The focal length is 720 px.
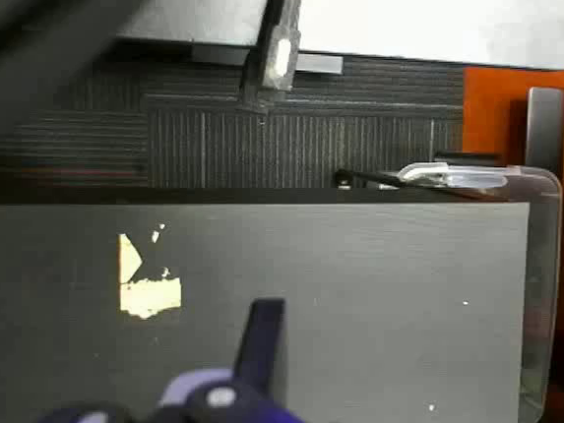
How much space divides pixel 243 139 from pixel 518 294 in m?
0.817

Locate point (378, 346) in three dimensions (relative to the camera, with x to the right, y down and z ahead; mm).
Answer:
(90, 126, 661)

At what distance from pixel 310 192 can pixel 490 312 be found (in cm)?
20.7

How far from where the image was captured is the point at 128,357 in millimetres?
627

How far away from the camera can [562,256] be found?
5.110 ft

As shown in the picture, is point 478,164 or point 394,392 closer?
point 394,392

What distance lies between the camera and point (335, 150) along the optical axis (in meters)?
1.445

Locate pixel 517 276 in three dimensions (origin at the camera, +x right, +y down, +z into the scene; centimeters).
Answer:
(22.6, 6.3, 67.6)

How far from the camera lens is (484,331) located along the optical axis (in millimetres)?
676

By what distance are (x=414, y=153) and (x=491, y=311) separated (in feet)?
2.748

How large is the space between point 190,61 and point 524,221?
0.847 m

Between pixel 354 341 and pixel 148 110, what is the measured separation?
834 mm

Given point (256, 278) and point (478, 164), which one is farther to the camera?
point (478, 164)

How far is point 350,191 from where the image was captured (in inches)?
27.03

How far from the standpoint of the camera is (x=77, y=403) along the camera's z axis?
62.4 centimetres

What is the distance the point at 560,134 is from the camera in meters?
1.477

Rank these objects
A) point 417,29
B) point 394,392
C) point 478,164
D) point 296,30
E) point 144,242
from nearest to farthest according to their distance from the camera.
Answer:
point 296,30, point 417,29, point 144,242, point 394,392, point 478,164

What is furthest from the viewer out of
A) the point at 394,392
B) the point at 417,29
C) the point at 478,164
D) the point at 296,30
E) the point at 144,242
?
the point at 478,164

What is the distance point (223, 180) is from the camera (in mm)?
1414

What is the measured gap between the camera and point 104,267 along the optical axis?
2.024 ft

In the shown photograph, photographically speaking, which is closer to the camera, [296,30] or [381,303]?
[296,30]

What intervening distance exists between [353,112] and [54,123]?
0.560 m

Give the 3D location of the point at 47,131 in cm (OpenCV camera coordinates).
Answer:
(-41.9, -14.3, 134.8)
